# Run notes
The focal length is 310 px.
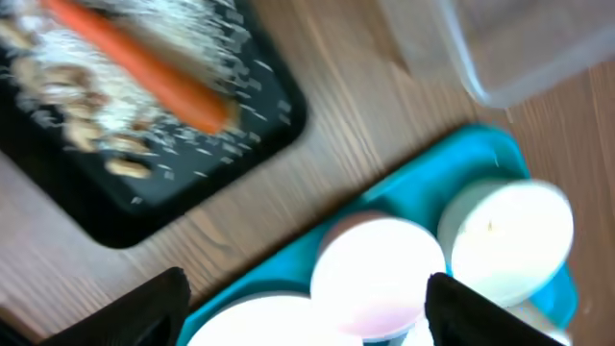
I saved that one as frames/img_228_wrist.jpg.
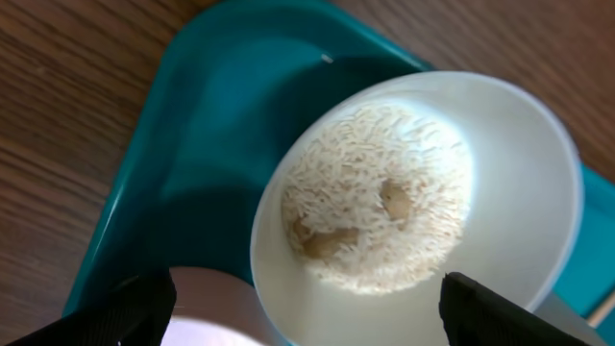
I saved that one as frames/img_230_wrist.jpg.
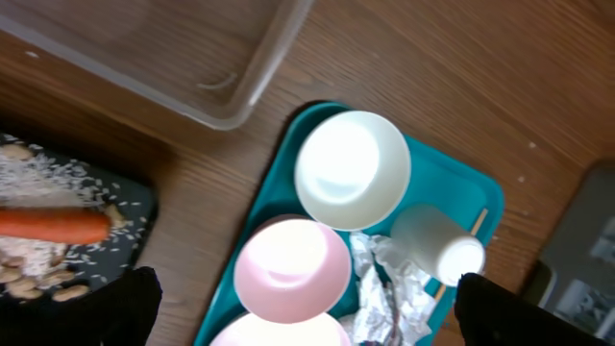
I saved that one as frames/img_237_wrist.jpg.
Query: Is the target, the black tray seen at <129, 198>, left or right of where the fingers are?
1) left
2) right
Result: 1
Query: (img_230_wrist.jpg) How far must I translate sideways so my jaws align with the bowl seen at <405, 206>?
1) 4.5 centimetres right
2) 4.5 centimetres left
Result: 1
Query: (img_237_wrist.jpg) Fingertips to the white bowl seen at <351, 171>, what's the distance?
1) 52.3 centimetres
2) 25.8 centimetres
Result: 2
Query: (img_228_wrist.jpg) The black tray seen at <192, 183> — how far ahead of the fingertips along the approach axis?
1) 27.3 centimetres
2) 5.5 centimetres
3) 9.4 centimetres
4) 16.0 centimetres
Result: 4
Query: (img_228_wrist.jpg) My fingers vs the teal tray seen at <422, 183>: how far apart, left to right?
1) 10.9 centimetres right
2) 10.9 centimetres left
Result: 1
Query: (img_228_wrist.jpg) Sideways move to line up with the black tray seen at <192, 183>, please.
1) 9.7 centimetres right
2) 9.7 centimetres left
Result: 2
